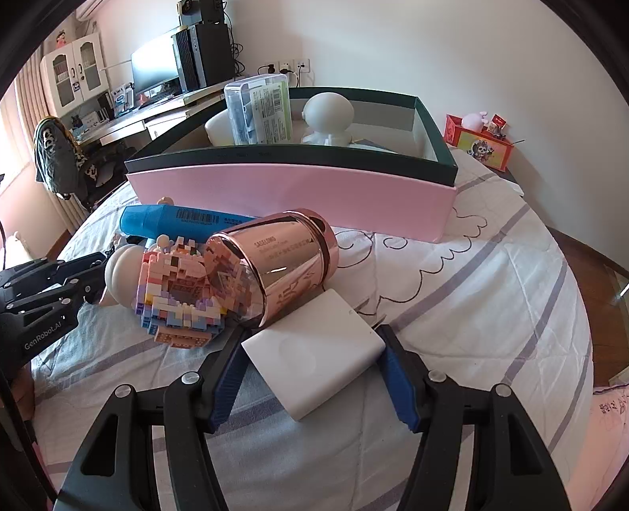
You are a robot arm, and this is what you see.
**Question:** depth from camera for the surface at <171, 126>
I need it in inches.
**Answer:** The distance between the lens and the surface at <171, 126> is 33.2 inches.

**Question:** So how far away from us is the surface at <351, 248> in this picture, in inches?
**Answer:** From where the picture was taken, the surface at <351, 248> is about 6.0 inches away.

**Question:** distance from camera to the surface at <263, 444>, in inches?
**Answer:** The surface at <263, 444> appears at a camera distance of 3.1 inches.

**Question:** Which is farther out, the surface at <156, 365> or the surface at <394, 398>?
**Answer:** In this photo, of the surface at <156, 365> and the surface at <394, 398>, the more distant one is the surface at <156, 365>.

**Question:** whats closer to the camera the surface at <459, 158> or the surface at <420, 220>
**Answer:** Looking at the surface at <459, 158> and the surface at <420, 220>, what sits nearer the lens is the surface at <420, 220>.

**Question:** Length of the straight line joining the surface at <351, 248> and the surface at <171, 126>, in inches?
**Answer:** The surface at <351, 248> and the surface at <171, 126> are 43.8 inches apart.

